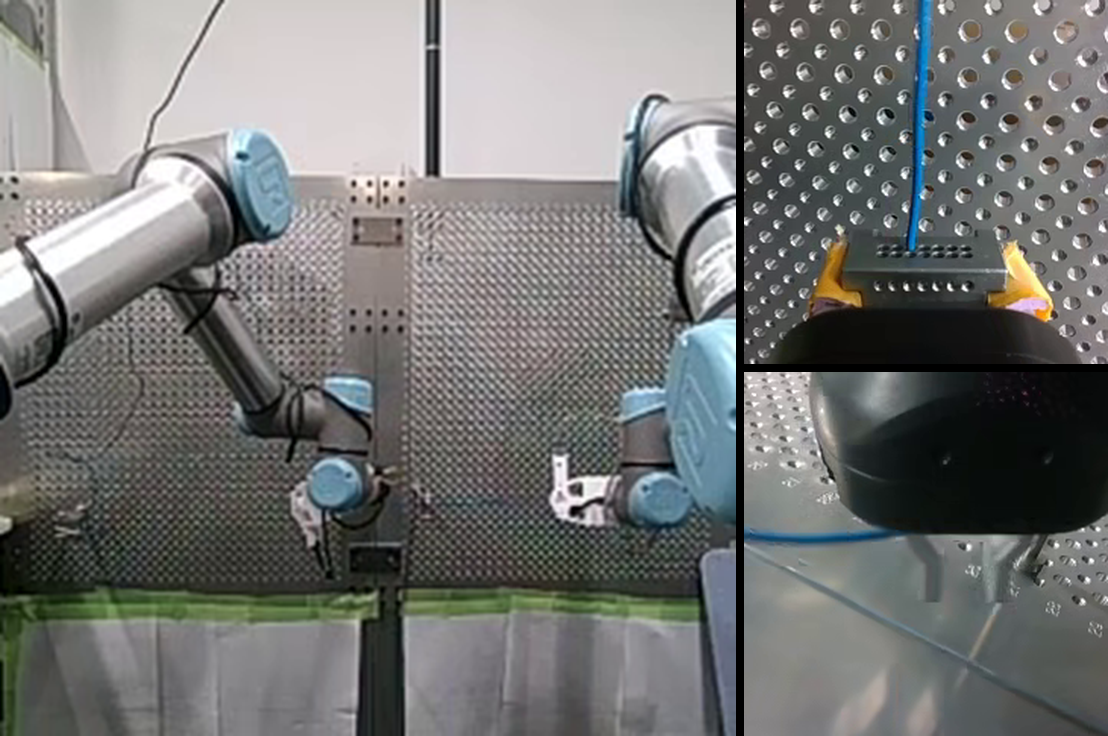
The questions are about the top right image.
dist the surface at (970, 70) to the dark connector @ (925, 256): 0.12m
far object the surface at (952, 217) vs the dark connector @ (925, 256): the surface at (952, 217)
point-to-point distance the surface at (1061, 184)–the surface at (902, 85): 0.09m
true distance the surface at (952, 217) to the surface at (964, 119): 0.05m
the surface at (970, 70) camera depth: 0.21m
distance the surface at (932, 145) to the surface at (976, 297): 0.13m
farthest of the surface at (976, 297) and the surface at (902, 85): the surface at (902, 85)
